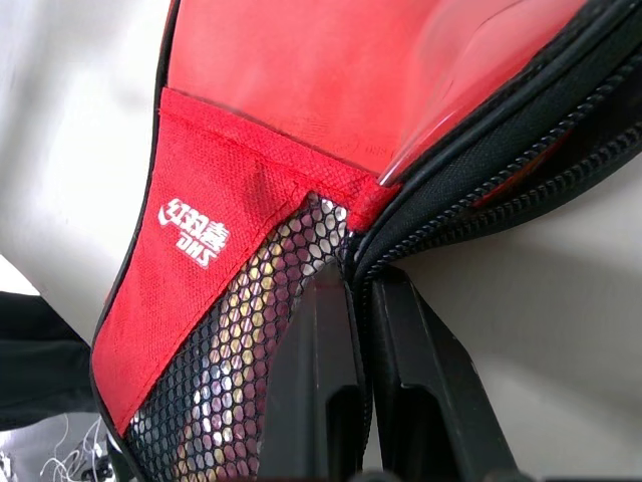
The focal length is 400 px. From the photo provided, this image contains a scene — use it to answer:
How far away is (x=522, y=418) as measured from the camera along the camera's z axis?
9.2 cm

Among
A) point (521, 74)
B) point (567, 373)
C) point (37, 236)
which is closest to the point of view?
point (521, 74)

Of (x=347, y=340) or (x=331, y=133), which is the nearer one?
(x=347, y=340)

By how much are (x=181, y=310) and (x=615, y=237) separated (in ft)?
0.379

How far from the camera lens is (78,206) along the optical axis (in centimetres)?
22.7

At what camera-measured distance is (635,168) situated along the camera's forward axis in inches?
3.18

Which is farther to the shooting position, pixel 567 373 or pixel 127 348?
pixel 127 348

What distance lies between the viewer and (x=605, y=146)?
0.227ft

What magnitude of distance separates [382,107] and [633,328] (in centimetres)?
7.3

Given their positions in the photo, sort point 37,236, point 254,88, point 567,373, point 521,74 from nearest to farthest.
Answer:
point 521,74, point 567,373, point 254,88, point 37,236

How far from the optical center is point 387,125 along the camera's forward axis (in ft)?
0.303

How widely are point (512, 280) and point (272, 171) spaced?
0.219ft

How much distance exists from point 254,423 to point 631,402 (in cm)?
8.5

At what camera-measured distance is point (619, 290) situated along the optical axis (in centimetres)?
8.3

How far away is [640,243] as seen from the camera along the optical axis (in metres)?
0.081

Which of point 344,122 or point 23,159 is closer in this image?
point 344,122

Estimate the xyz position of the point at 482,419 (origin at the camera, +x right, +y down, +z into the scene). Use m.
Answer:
(0.024, 0.026, 0.057)

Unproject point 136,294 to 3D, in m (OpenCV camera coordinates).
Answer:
(-0.064, 0.019, 0.140)

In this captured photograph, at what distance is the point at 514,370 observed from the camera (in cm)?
9.3

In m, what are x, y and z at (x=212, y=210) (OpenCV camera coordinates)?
(-0.031, -0.009, 0.118)

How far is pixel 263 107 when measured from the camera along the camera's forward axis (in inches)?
4.61

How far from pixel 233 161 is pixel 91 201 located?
0.144m
